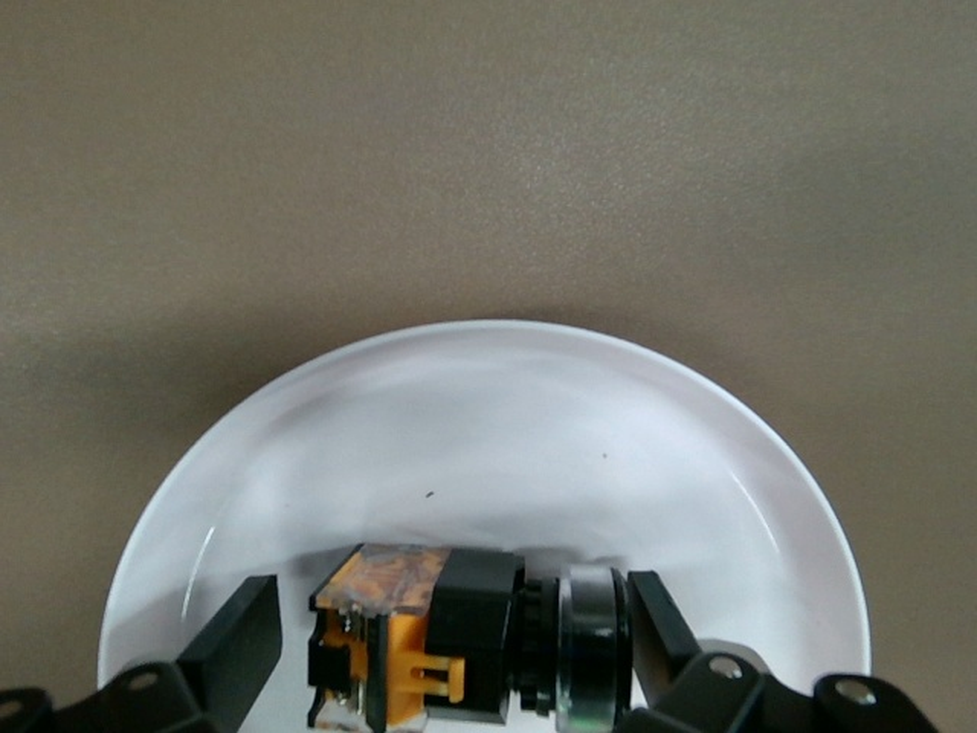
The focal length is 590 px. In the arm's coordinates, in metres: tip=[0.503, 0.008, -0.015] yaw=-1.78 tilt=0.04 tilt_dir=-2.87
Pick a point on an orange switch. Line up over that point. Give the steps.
Orange switch: at (460, 643)
Spot straight below the gripper: (452, 584)
Error right in the picture ≈ 0.003 m
Error up in the picture ≈ 0.010 m, after correcting for the viewing angle (in raw pixels, the point is below the landing spot)
Picture right, in the arm's axes = (cos(yaw), sin(yaw)) = (cos(-1.78), sin(-1.78)) = (-0.208, -0.978)
Picture up, in the arm's axes = (-sin(yaw), cos(yaw)) = (0.978, -0.208)
Move = error right × picture right + error up × picture up = 0.003 × (-0.208, -0.978) + 0.010 × (0.978, -0.208) = (0.009, -0.005) m
Goal = tip + move = (0.503, 0.008) + (0.009, -0.005) = (0.512, 0.003) m
Distance to move = √(0.009² + (-0.005)²) = 0.010 m
Lined up before moving (within 0.02 m)? 0.010 < 0.02, so yes
